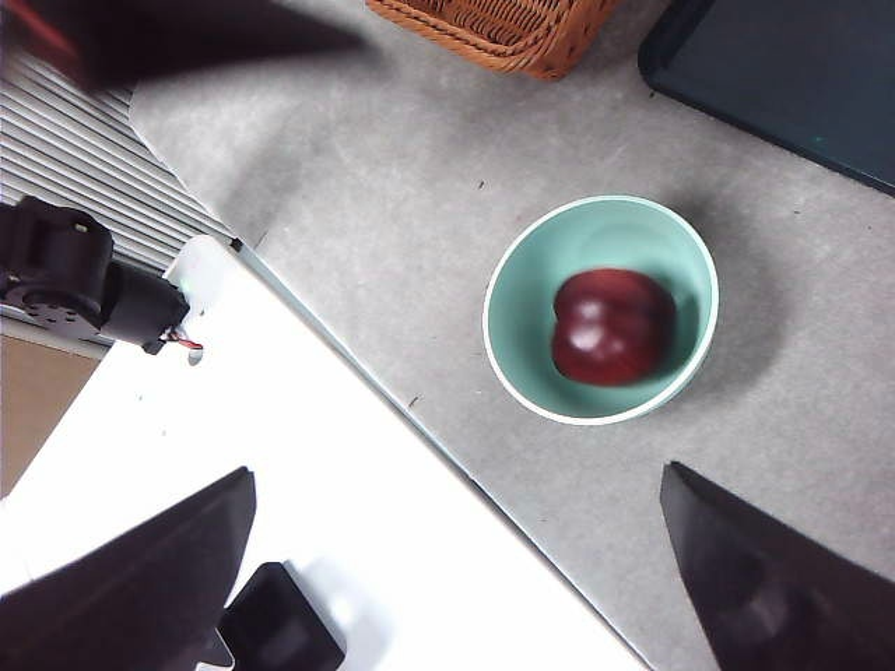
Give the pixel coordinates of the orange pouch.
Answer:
I can't spot any orange pouch.
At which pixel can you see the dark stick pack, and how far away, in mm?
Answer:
I can't answer that: there isn't a dark stick pack in the photo.
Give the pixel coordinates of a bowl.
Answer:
x=616, y=225
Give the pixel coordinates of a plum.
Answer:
x=611, y=327
